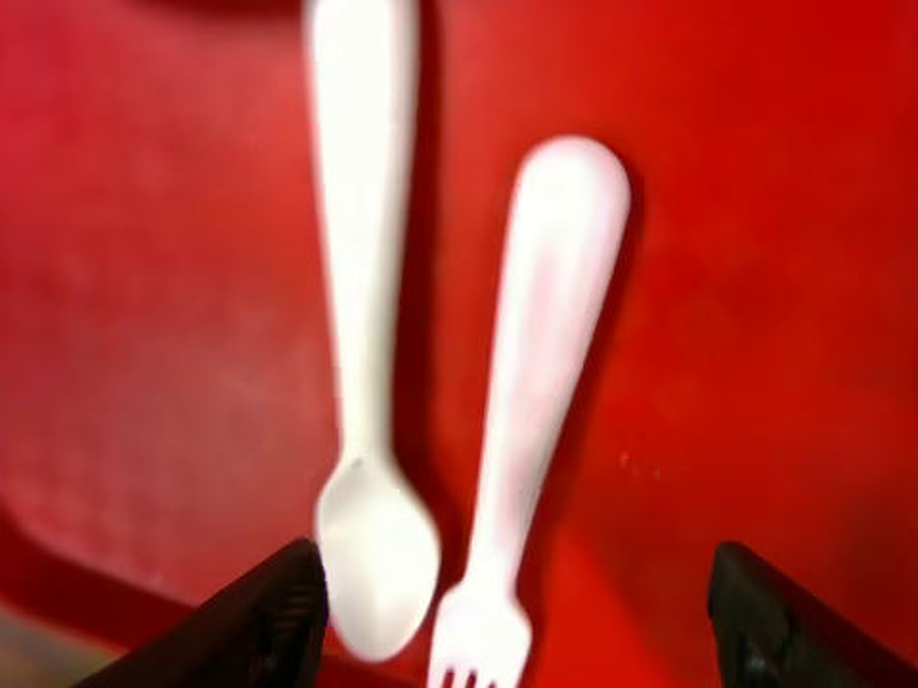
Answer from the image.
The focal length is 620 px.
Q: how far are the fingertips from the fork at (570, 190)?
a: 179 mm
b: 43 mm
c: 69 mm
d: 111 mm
c
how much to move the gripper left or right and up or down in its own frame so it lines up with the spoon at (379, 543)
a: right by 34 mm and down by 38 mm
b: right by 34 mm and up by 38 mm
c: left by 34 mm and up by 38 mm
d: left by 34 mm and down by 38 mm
d
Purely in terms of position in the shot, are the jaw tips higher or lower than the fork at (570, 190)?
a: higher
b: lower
b
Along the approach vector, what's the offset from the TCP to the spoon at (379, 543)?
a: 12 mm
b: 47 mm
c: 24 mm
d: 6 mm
b
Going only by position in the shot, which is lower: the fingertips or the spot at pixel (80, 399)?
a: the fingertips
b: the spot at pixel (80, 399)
a
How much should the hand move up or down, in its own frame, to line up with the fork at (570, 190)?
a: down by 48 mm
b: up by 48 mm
b
